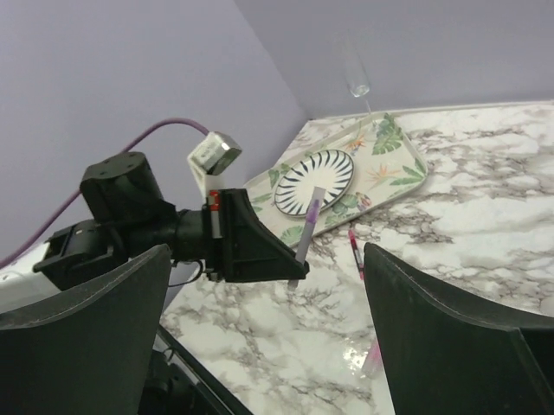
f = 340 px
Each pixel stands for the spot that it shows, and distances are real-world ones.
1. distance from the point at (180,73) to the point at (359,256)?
roughly 23.0 in
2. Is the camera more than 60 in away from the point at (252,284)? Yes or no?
no
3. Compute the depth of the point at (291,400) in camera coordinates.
roughly 19.9 in
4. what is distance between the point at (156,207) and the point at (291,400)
roughly 13.9 in
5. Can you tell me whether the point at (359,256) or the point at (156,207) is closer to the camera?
the point at (156,207)
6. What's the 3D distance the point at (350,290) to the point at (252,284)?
roughly 8.8 in
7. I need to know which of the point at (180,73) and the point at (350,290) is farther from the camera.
the point at (180,73)
